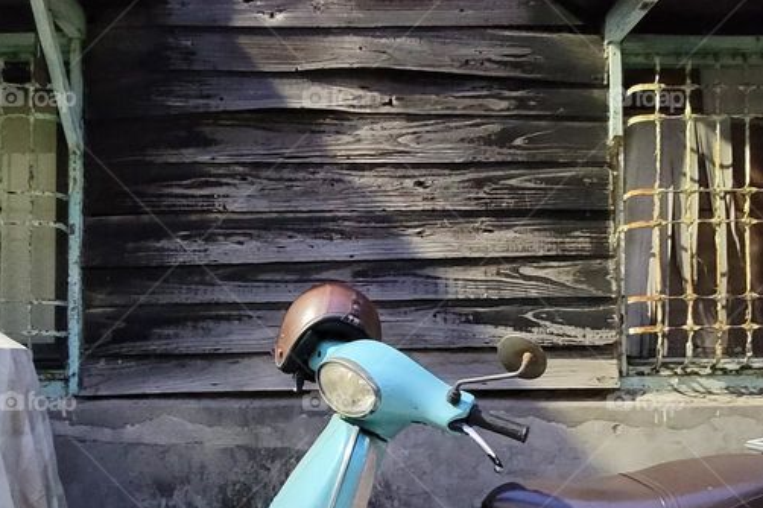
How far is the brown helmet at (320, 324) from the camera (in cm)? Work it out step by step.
Endpoints: (274, 363), (375, 306)
True span: about 33.3 cm
Span in the image = sqrt((375 - 274)^2 + (363 - 306)^2) = 116 px
Focal length: about 810 px
Depth = focal length * true span / span in the image = 810 * 33.3 / 116 = 232.5 cm
